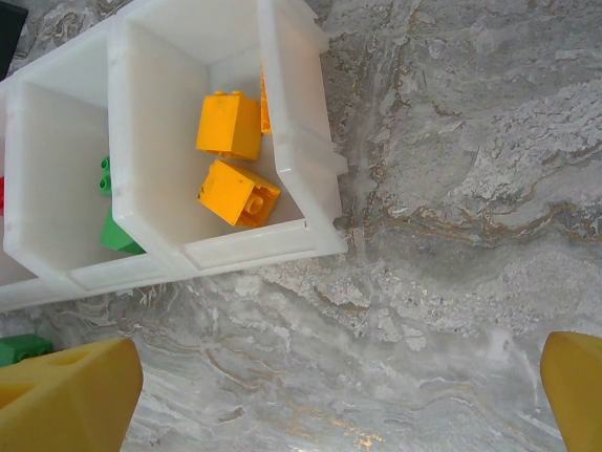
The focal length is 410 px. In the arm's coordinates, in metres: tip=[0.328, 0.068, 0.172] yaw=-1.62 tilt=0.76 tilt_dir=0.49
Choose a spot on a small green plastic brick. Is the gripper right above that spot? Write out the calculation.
Small green plastic brick: pixel (17, 347)
Going straight down, the gripper lands at: (462, 307)
Error right in the picture ≈ -0.381 m
Error up in the picture ≈ -0.039 m
Picture right, in the arm's axes = (cos(yaw), sin(yaw)) = (cos(-1.62), sin(-1.62)) = (-0.049, -0.999)
Picture up, in the arm's axes = (-sin(yaw), cos(yaw)) = (0.999, -0.049)
Move = error right × picture right + error up × picture up = -0.381 × (-0.049, -0.999) + (-0.039) × (0.999, -0.049) = (-0.020, 0.383) m
Target = tip + move = (0.328, 0.068) + (-0.020, 0.383) = (0.308, 0.451) m
Distance to move = √((-0.020)² + 0.383²) = 0.384 m
Lined up (within 0.02 m)? 0.384 ≥ 0.02, so no
